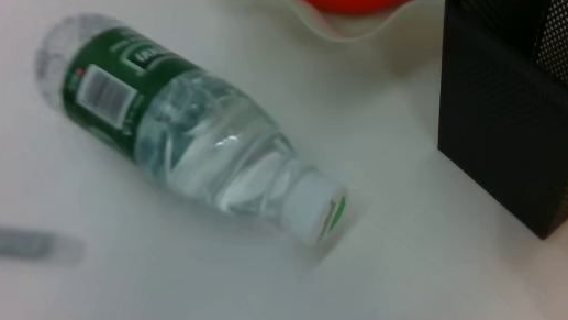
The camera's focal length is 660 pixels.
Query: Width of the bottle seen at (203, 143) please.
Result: 5.9 cm
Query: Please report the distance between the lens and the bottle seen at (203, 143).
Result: 30.8 cm
